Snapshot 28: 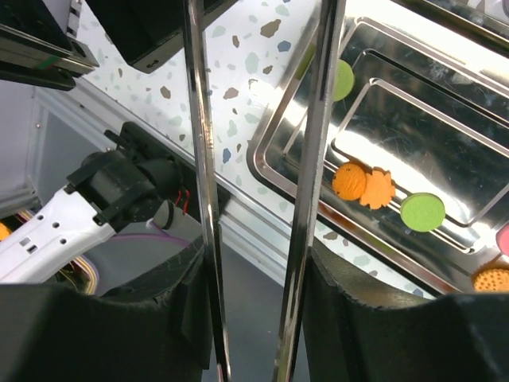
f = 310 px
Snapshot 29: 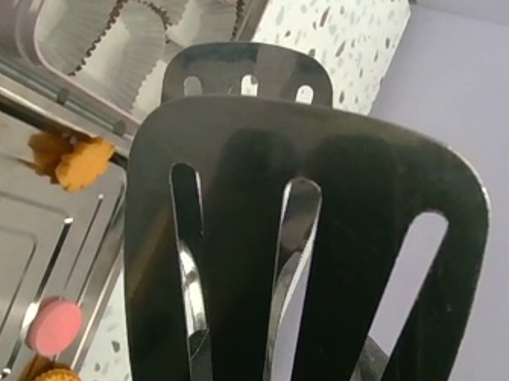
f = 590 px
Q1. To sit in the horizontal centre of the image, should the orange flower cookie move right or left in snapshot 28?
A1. left

